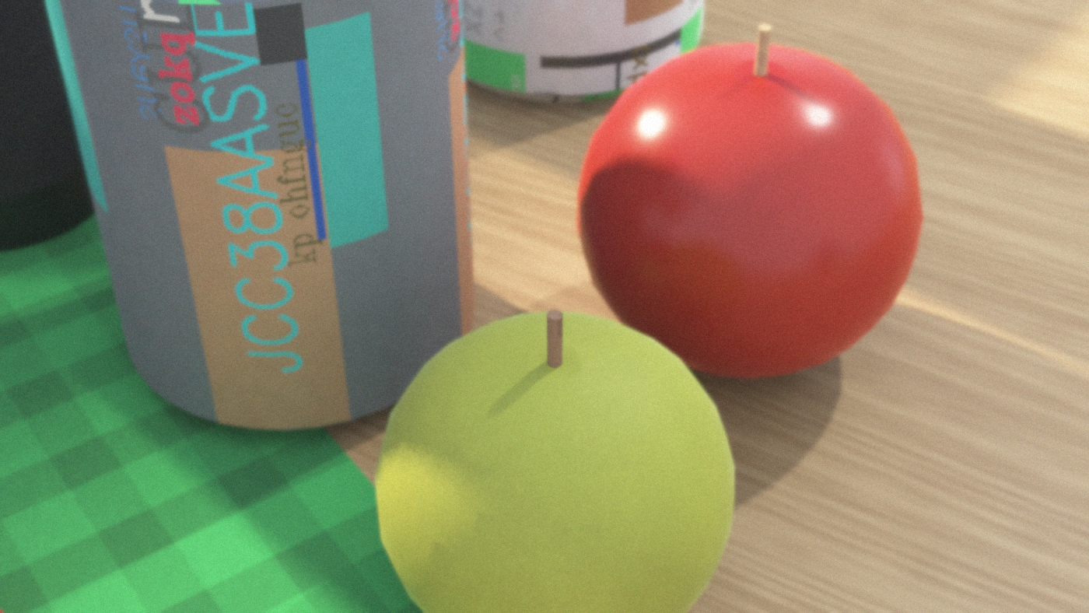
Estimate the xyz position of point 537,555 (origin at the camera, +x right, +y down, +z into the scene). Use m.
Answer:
(-0.001, 0.039, 0.232)

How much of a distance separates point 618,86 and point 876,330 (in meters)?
0.110

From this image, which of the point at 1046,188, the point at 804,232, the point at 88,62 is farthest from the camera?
the point at 1046,188

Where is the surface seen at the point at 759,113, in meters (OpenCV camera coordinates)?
(0.041, -0.037, 0.289)

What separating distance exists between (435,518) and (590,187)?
0.094 metres

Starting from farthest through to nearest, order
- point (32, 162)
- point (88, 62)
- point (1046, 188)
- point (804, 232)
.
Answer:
point (1046, 188) > point (32, 162) > point (804, 232) > point (88, 62)

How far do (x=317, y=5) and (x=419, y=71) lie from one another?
2.8 centimetres

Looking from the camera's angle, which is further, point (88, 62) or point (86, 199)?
point (86, 199)

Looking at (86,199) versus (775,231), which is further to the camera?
(86,199)

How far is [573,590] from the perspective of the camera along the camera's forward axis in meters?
0.234

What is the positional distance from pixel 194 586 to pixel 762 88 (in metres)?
0.145

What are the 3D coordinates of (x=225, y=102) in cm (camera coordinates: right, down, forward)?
(-5.5, -3.5, 25.7)

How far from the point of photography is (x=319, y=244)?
27.9cm

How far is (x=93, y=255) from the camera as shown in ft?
1.188

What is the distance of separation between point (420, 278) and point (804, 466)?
87 mm

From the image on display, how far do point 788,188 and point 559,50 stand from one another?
13.1 centimetres

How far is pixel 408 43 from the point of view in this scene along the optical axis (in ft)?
0.876

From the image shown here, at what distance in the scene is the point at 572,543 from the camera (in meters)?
0.232

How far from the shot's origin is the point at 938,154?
0.395m

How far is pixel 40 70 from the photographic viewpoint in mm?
343

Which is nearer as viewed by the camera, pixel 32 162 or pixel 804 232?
pixel 804 232

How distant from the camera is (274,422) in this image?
12.01 inches

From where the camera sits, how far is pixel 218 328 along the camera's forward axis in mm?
291
